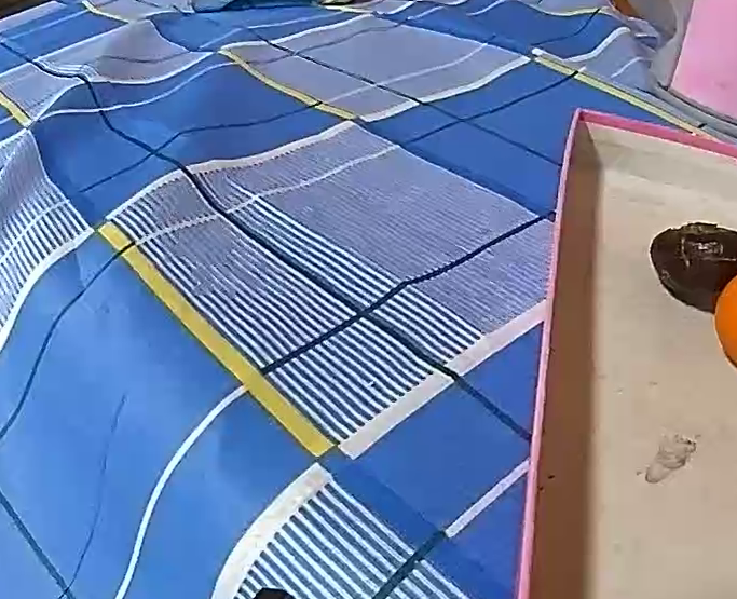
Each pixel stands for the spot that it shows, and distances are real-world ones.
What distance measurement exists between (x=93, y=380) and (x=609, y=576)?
0.181m

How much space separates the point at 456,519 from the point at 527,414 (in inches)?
1.69

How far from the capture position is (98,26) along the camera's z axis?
0.567 metres

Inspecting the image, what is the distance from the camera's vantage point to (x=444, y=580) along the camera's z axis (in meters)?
0.148

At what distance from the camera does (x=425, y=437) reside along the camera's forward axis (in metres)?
0.182

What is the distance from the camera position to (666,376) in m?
0.200

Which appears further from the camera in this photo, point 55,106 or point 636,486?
point 55,106

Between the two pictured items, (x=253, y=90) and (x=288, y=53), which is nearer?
(x=253, y=90)

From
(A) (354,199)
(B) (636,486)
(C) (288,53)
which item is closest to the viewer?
(B) (636,486)

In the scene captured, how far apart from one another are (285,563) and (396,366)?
0.234 ft

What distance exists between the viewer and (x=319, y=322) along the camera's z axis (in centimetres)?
22.2

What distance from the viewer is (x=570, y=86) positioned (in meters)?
0.402

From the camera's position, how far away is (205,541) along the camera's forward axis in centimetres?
17.4

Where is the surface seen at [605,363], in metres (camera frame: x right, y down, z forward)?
(0.076, 0.020, 0.204)

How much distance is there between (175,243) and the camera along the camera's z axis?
0.257 m

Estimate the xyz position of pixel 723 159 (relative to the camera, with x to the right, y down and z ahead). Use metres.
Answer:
(0.168, -0.075, 0.287)

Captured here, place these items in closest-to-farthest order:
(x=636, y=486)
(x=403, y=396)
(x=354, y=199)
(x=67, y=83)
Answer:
(x=636, y=486) → (x=403, y=396) → (x=354, y=199) → (x=67, y=83)

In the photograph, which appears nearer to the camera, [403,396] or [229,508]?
[229,508]

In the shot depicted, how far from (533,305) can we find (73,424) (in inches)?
6.73

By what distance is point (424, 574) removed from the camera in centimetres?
15.0

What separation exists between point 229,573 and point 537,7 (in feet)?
1.837

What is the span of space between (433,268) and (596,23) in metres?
0.398

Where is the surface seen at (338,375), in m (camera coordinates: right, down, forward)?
(-0.009, 0.023, 0.202)
